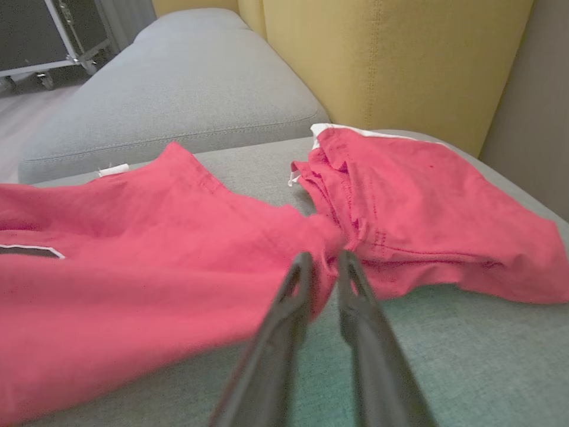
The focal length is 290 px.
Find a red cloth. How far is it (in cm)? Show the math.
Pixel: (438, 230)
Opposite edges: (314, 204), (564, 247)
Span in pixels = √((564 - 314)² + (247 - 204)²) = 254 px
Physical span ≈ 15.8 cm
Distance = focal length × physical span / span in pixels = 290 × 15.8 / 254 = 18.0 cm
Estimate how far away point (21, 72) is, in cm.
178.0
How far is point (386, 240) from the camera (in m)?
0.165
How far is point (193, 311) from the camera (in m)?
0.136
